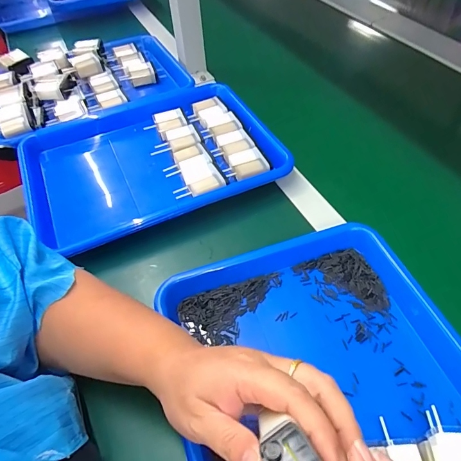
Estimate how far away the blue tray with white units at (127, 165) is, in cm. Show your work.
Edge pixels: (28, 219), (269, 130)
True span: about 36.1 cm
Apparent span = sqrt((269 - 28)^2 + (219 - 130)^2) = 257 px
Focal length: about 370 px
Depth = focal length * true span / apparent span = 370 * 36.1 / 257 = 52.0 cm
